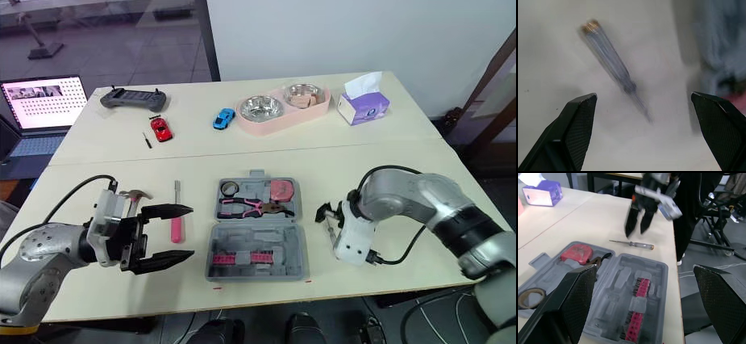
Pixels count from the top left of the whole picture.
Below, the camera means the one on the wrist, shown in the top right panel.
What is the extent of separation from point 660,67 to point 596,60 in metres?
0.056

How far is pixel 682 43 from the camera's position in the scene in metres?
0.118

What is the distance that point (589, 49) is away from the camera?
104 millimetres

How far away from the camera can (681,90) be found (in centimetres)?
14.4

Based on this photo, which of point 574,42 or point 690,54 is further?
point 690,54

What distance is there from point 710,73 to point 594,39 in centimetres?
11.4

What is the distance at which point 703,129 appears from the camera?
0.086 m

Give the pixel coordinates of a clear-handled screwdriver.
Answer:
(612, 67)

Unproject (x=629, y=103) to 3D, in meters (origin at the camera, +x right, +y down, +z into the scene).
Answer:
(-0.001, 0.017, 0.135)

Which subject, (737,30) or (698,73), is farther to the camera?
(698,73)

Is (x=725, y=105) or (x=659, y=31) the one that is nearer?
(x=725, y=105)

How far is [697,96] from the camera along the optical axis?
0.093 m

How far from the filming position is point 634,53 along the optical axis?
11.3 centimetres

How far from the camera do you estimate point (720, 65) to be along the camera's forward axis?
131mm

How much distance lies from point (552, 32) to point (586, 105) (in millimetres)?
56

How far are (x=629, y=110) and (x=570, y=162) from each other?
0.082 meters

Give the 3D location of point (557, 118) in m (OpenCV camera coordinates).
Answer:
(-0.033, 0.015, 0.063)

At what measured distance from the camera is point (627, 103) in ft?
0.442
